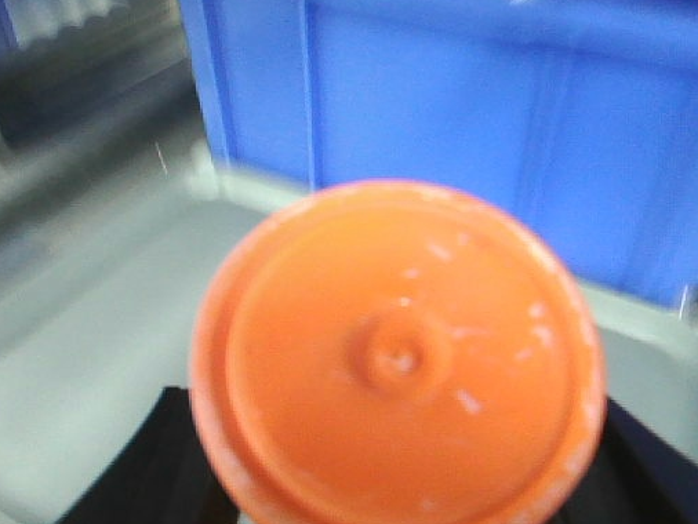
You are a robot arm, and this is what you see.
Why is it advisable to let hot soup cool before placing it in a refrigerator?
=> Very hot soup can warm the refrigerator and the other food stored inside it.
Give me the range from the camera to the blue bin at pixel (505, 130). I need it in cm. A rough figure will do.
=> Roughly 35 cm
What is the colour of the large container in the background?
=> Bright blue.
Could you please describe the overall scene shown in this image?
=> A shiny, circular object with a small raised centre fills the lower middle of the view, with dark shapes visible on either side of it. Behind it is a pale grey surface, with part of a large container at the upper right. The background is blurred.
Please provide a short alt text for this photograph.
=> A round, glossy object is seen close up above a grey surface, with a plastic container behind it.
